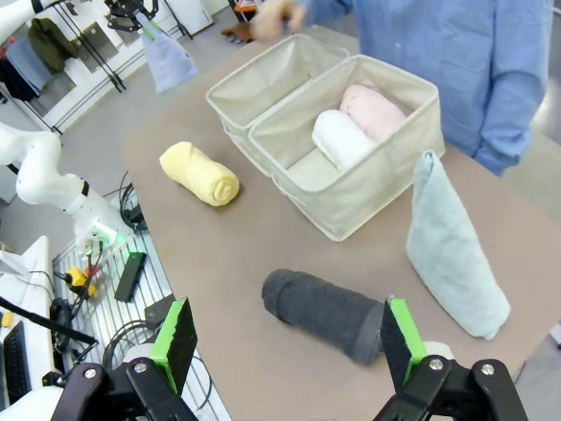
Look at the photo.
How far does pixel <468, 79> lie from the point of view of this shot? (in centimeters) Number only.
50.5
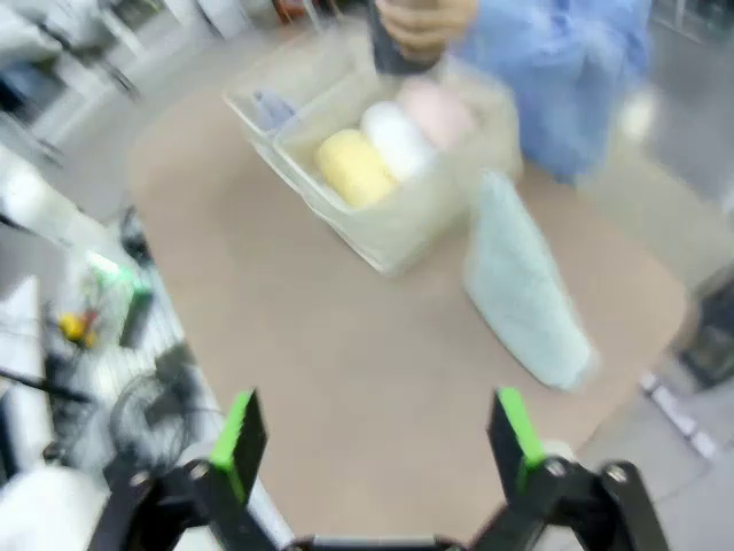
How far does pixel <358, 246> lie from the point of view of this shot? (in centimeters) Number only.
56.5
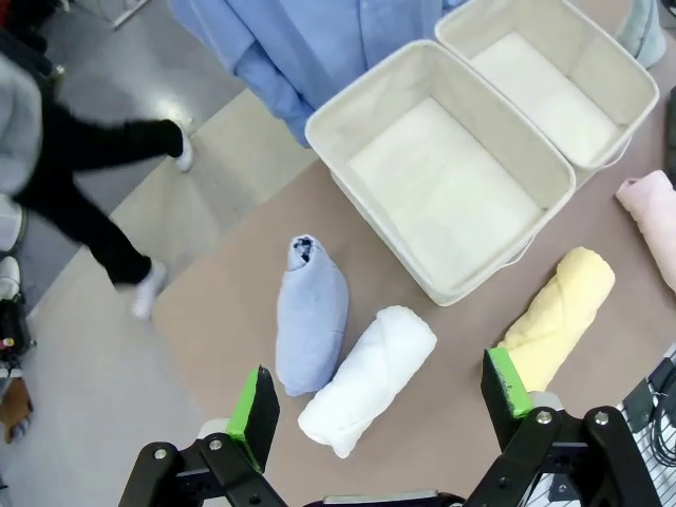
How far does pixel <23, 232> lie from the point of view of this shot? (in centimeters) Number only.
204.1
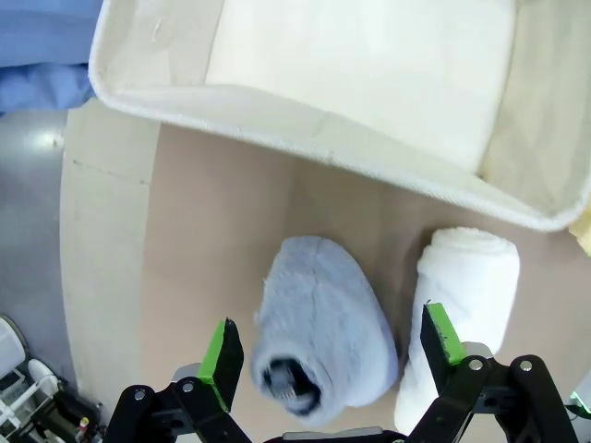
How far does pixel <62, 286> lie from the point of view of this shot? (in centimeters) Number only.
153.9
